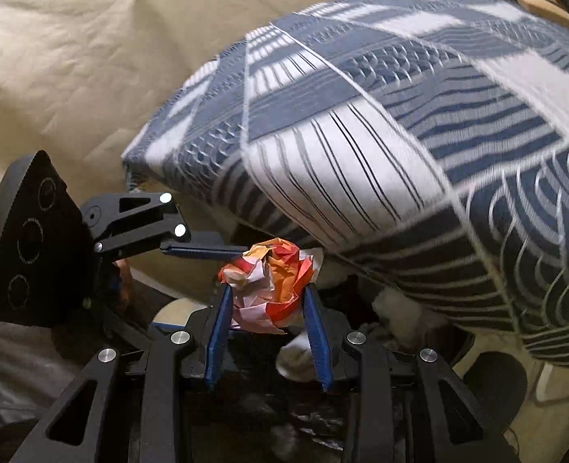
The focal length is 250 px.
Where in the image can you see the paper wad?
(269, 279)

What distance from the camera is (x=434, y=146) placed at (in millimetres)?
86

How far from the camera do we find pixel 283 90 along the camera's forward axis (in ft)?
0.557

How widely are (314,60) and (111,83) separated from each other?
1.744 ft

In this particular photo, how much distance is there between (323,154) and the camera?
117 mm

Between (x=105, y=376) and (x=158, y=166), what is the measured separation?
24.0cm

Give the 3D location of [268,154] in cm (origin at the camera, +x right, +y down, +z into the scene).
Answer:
(-0.9, -4.4, 13.9)

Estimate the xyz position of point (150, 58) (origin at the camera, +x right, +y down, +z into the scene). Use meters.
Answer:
(-0.321, -0.431, 0.442)

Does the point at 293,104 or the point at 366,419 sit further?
the point at 293,104

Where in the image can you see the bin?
(310, 421)

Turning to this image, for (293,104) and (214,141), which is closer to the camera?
(293,104)

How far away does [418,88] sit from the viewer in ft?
0.339

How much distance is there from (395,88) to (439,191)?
0.224 feet

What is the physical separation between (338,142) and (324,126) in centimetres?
1.6

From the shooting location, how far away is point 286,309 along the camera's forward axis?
0.376 ft

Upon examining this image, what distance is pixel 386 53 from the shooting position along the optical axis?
0.134 metres

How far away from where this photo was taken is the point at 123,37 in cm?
37.1

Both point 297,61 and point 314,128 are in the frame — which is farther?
point 297,61

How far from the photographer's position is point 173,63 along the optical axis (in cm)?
48.4
